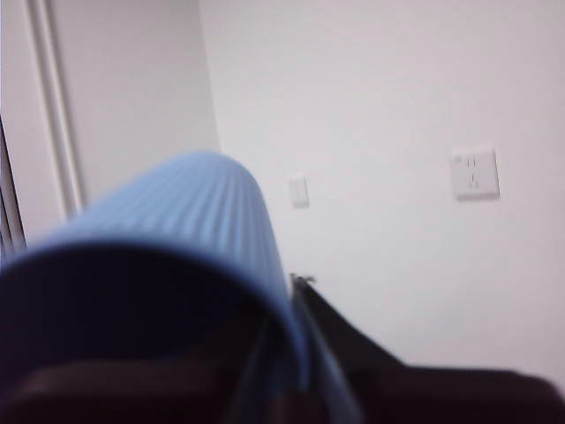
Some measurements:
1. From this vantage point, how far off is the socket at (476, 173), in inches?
29.5in.
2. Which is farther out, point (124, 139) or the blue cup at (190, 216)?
Point (124, 139).
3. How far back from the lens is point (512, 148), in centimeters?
69.5cm.
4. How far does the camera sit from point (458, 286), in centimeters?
81.6cm.
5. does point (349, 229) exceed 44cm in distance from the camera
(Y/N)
Y.
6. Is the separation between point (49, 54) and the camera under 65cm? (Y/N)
N.
